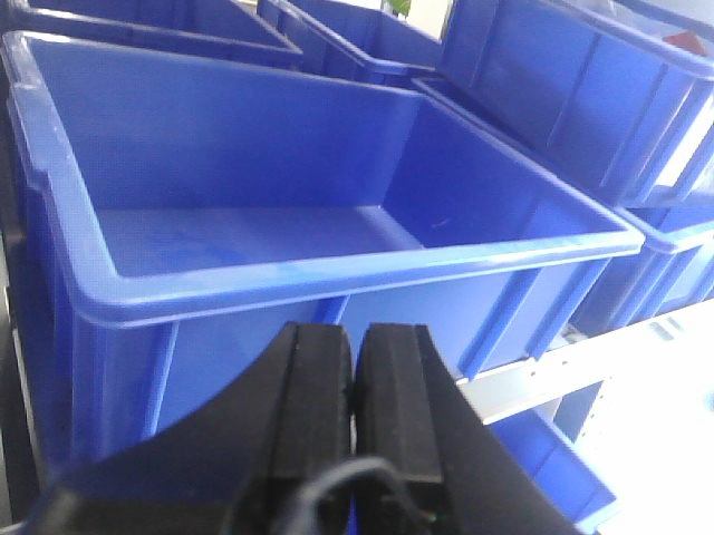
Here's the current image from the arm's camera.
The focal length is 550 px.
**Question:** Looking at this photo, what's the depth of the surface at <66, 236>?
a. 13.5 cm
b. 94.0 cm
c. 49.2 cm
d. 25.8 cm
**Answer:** d.

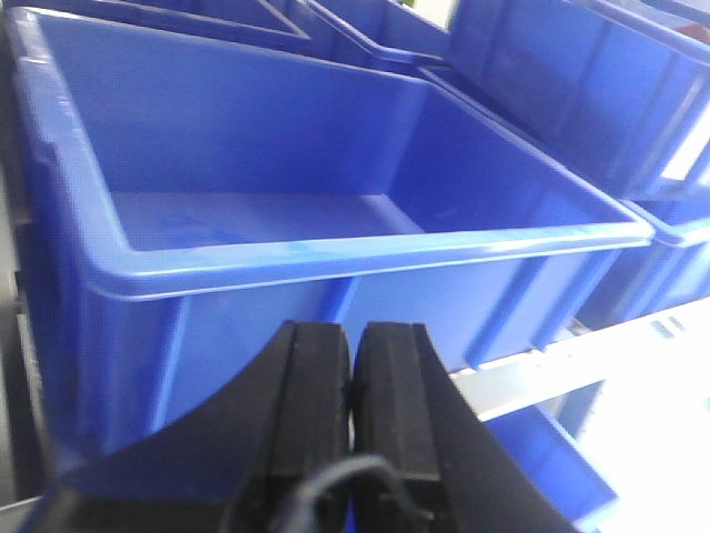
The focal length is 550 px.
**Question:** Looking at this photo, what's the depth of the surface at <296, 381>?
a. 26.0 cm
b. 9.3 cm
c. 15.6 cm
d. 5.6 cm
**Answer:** b.

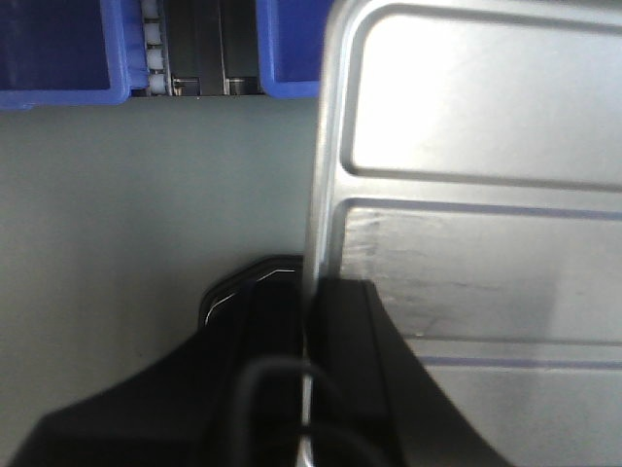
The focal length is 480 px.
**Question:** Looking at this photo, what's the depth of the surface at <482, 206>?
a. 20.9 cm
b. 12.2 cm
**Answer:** b.

